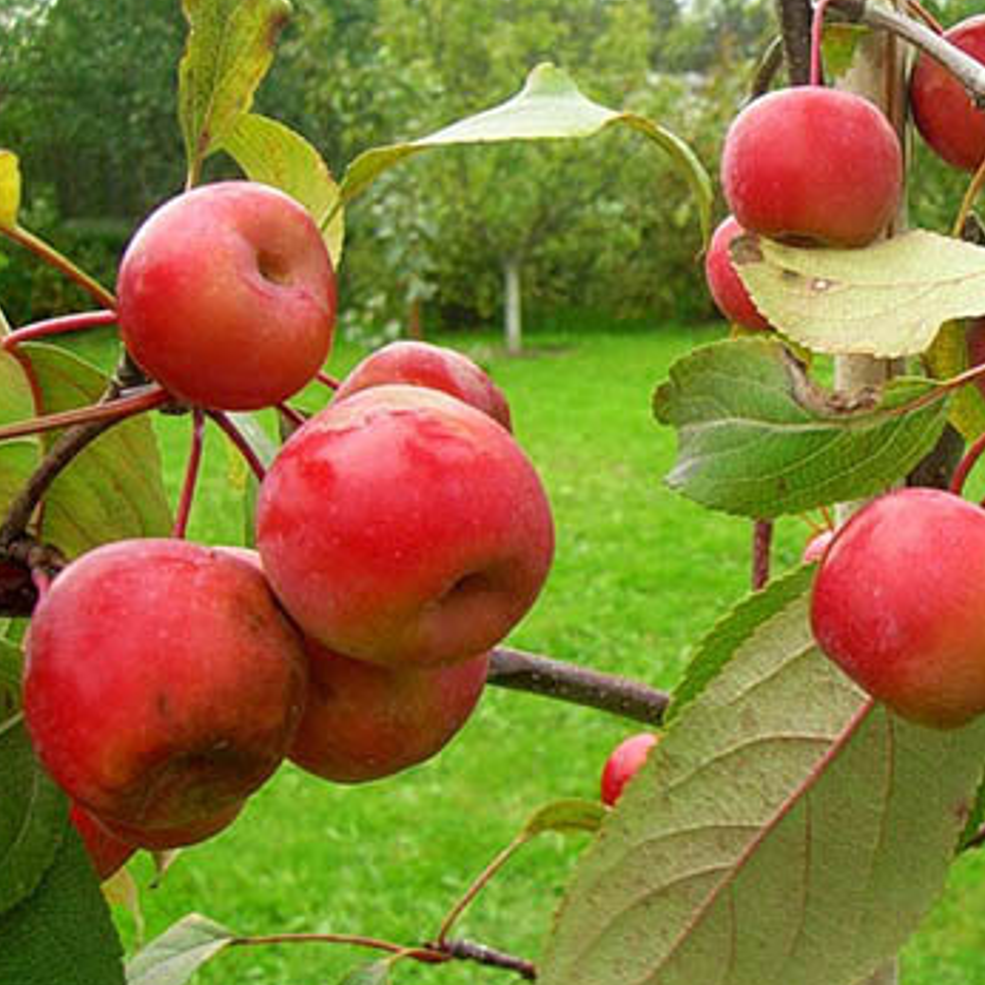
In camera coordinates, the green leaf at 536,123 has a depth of 16 in.
